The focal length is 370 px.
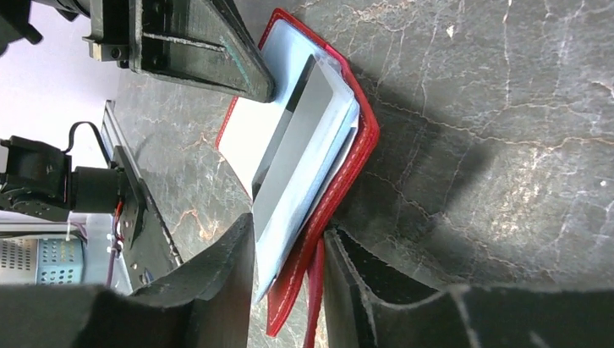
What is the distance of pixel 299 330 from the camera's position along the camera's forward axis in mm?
187

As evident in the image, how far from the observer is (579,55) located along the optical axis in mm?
104

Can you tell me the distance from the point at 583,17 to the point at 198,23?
17.5cm

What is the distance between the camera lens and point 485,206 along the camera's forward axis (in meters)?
0.121

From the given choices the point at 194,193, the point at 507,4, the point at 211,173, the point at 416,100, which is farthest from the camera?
the point at 194,193

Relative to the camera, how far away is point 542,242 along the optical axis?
4.21 inches

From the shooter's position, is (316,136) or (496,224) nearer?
(496,224)

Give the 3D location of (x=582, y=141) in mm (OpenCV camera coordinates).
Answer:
(75, -9, 102)

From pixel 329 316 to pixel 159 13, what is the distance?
0.615 ft

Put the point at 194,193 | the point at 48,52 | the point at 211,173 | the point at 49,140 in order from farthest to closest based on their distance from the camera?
1. the point at 49,140
2. the point at 48,52
3. the point at 194,193
4. the point at 211,173

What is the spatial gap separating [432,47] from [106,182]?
1.502 feet

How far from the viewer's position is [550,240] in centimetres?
10.5

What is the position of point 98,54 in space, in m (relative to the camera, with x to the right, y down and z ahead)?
(-0.116, -0.066, 0.197)

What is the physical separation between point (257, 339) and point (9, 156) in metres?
0.374

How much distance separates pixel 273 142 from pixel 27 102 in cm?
68.8

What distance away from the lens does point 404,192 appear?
0.145 meters

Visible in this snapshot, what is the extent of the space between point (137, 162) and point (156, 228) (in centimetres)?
13.8

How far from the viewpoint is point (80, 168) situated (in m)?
0.466

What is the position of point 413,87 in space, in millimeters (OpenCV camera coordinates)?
(42, -34, 146)

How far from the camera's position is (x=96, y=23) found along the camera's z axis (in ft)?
0.650

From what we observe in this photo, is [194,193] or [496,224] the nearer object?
[496,224]

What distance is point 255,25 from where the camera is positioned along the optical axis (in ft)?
0.831

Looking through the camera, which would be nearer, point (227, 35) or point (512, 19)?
point (512, 19)
